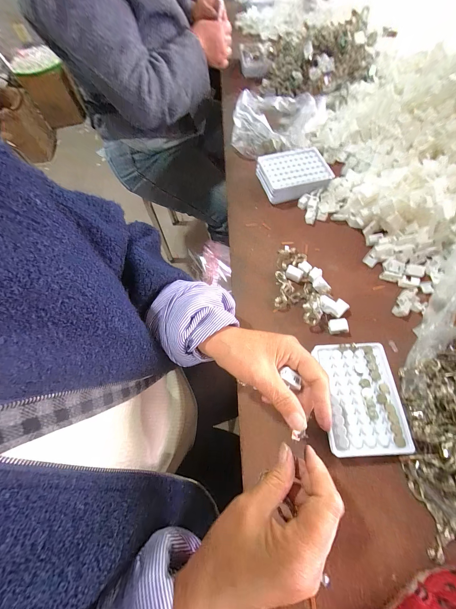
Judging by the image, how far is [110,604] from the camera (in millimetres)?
168

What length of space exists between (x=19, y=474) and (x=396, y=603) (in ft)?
1.212

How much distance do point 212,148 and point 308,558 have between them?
1047 mm

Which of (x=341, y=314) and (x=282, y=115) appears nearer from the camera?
(x=341, y=314)

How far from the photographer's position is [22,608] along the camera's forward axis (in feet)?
0.434

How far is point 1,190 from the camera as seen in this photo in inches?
6.70

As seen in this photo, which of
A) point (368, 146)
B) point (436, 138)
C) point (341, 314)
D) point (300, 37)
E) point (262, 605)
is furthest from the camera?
point (300, 37)

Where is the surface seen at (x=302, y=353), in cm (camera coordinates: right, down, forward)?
(7.7, 5.1, 22.5)

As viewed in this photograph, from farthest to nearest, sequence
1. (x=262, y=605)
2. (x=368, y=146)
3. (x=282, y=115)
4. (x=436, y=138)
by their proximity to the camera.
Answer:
(x=282, y=115)
(x=368, y=146)
(x=436, y=138)
(x=262, y=605)

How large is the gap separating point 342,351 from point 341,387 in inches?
1.90

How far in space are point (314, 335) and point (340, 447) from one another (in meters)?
0.152

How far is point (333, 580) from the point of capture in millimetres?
225

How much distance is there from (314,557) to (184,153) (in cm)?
93.8

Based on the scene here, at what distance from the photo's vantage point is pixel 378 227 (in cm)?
41.0

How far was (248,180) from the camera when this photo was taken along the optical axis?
0.513 meters

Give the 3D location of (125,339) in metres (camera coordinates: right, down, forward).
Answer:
(-0.103, 0.037, 0.232)

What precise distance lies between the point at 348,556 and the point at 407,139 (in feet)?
2.212

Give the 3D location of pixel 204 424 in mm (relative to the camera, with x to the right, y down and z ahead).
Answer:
(-55, 293, 539)

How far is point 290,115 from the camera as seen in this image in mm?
558

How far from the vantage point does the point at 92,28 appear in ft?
1.649

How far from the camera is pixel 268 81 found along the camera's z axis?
2.222ft

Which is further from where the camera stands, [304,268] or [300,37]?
[300,37]

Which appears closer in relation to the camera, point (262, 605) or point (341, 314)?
point (262, 605)
